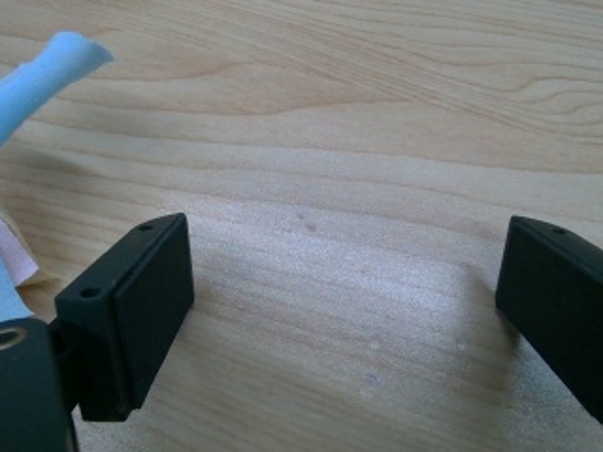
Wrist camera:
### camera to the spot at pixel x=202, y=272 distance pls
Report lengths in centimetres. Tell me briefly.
From the lens, the spot at pixel x=202, y=272 is about 10 cm away.

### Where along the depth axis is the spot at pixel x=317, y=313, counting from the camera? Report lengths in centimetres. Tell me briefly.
The distance between the lens and the spot at pixel x=317, y=313 is 10 cm.

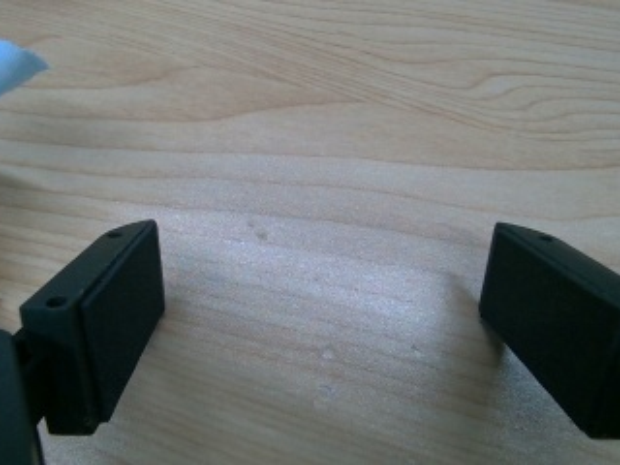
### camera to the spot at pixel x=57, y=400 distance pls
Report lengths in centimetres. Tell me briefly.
From the lens, the spot at pixel x=57, y=400 is about 6 cm away.

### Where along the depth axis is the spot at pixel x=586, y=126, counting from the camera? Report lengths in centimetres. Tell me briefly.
The distance between the lens and the spot at pixel x=586, y=126 is 13 cm.

